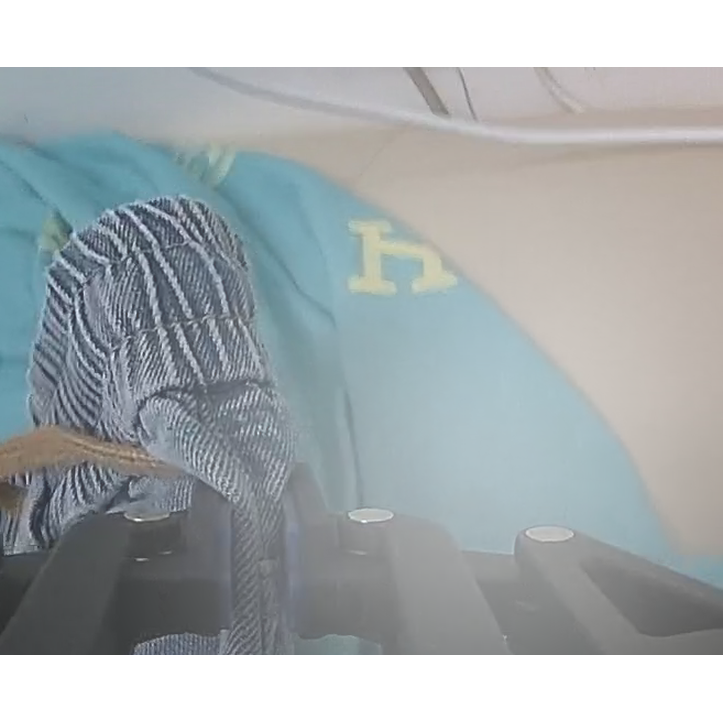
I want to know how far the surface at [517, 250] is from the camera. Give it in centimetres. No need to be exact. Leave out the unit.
32
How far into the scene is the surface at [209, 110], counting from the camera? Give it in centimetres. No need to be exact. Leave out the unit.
50
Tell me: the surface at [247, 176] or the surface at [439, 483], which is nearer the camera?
surface at [439, 483]
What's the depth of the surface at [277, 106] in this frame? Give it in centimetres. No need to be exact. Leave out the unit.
46
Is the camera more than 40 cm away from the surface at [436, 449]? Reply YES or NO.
NO
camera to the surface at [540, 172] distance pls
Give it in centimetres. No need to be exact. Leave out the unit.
33
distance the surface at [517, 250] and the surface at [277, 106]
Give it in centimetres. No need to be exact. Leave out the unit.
21
